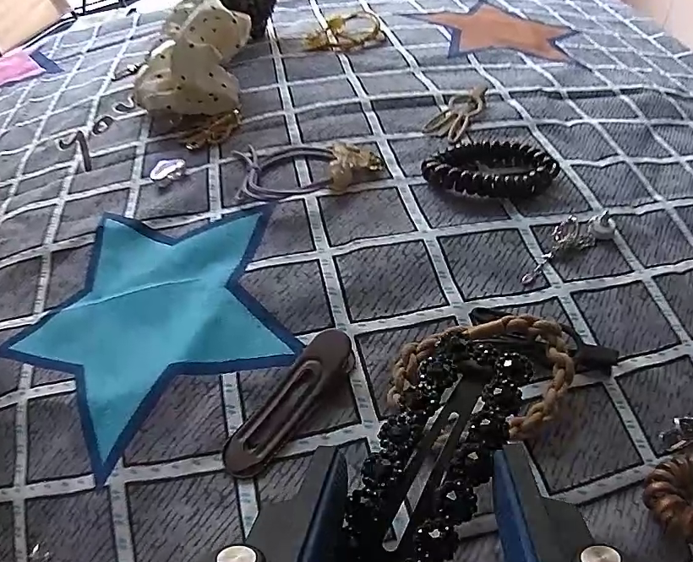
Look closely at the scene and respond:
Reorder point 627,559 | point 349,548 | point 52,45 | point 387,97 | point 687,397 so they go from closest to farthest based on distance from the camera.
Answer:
1. point 627,559
2. point 349,548
3. point 687,397
4. point 387,97
5. point 52,45

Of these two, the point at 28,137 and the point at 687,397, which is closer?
the point at 687,397

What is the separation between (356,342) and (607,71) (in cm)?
29.3

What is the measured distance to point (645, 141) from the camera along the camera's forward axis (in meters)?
0.27

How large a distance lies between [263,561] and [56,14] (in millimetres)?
1780

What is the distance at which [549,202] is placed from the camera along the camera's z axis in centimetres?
22.8

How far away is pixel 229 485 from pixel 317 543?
75mm

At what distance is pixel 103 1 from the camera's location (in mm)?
1394

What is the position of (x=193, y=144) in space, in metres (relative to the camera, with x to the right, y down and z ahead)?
(-0.084, -0.074, 0.269)

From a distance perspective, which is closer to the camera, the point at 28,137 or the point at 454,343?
the point at 454,343

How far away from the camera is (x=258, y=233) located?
0.22 metres

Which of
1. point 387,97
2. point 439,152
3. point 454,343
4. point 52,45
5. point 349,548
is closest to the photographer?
point 349,548

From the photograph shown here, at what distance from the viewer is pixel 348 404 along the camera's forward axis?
16.4 centimetres

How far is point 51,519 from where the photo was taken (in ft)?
0.46

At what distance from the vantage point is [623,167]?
24.6 centimetres

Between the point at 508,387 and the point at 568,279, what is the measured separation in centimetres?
8.8

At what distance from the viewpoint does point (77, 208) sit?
241 millimetres

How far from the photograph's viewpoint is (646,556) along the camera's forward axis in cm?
12.1

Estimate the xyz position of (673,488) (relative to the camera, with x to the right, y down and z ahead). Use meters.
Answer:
(0.096, 0.061, 0.124)

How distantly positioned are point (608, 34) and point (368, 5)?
0.708ft

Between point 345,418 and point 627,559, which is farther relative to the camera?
point 345,418

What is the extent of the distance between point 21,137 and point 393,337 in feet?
0.98

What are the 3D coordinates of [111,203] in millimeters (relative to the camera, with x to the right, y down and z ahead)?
(-118, -40, 241)
